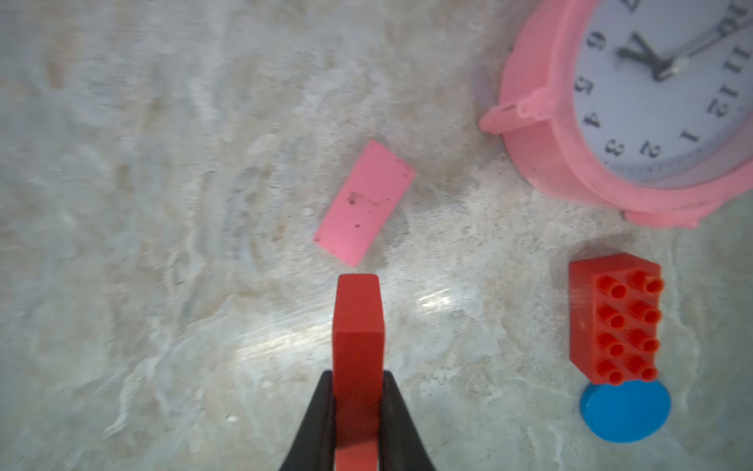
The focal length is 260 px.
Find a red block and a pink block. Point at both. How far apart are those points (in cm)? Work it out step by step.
Red block: at (618, 283), depth ≈ 13.6 cm
Pink block: at (380, 179), depth ≈ 14.0 cm
Offset in the image plane ≈ 13.3 cm
Depth offset = 14.0 - 13.6 = 0.4 cm
Straight-line distance = √(offset in the image plane² + depth offset²) = √(13.3² + 0.4²) = 13.3 cm
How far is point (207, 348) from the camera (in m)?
0.189
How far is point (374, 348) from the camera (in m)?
0.067
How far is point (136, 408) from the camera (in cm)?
20.4
